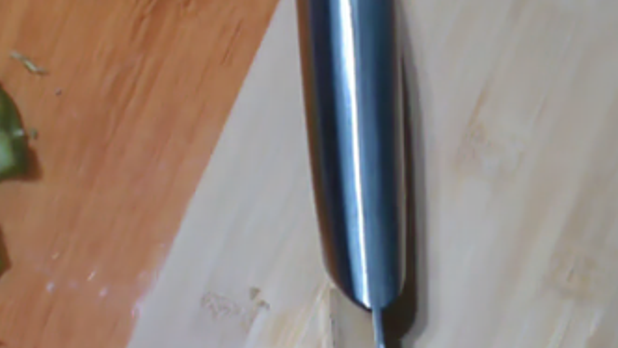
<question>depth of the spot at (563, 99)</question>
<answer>~27.9 cm</answer>
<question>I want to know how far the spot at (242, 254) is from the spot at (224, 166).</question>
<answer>~3.0 cm</answer>
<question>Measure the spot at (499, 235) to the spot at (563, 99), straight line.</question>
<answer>~4.8 cm</answer>
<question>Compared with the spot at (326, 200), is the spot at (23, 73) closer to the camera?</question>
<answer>No</answer>
